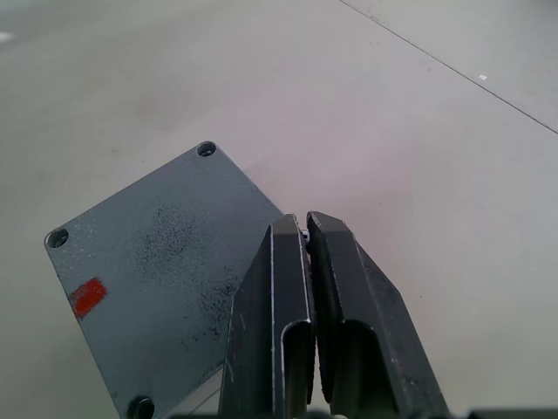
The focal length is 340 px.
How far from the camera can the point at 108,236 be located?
0.377 feet

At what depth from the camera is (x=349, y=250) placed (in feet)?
0.248

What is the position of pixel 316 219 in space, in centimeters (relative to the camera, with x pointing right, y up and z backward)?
(1.1, -0.3, -10.1)

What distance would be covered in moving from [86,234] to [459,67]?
0.247 metres

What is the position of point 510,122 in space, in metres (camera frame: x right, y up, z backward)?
(0.139, 0.051, -0.201)

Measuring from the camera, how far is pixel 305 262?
0.075 metres

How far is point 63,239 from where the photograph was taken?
0.392 feet

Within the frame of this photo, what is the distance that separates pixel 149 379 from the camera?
0.293ft

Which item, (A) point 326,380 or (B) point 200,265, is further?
(B) point 200,265

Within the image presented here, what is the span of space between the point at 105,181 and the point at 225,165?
4.38 inches

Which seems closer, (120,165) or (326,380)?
(326,380)

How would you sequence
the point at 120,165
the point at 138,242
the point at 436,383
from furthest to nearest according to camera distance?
the point at 120,165
the point at 138,242
the point at 436,383

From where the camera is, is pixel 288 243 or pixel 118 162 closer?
pixel 288 243

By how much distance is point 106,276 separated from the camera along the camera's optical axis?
10.6 cm

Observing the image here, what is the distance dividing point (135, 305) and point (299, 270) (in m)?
0.057

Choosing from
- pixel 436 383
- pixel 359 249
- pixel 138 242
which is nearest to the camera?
pixel 436 383

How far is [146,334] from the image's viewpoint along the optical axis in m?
0.095

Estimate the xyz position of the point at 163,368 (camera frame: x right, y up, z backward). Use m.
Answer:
(-0.031, -0.043, -0.090)

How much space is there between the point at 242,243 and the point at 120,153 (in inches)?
5.63

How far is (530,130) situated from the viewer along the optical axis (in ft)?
0.645

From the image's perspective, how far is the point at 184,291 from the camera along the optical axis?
0.333 feet

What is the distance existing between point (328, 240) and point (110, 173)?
0.562 ft
